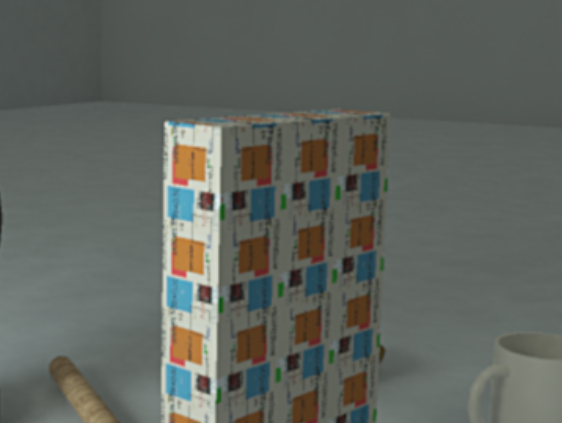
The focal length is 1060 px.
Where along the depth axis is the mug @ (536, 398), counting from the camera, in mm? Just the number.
884
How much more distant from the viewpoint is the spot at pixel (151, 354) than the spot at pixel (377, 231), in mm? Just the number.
351
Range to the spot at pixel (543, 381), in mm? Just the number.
880
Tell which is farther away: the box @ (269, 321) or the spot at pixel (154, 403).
spot at pixel (154, 403)
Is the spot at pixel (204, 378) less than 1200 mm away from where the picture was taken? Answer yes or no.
yes
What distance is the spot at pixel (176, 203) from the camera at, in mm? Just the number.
679
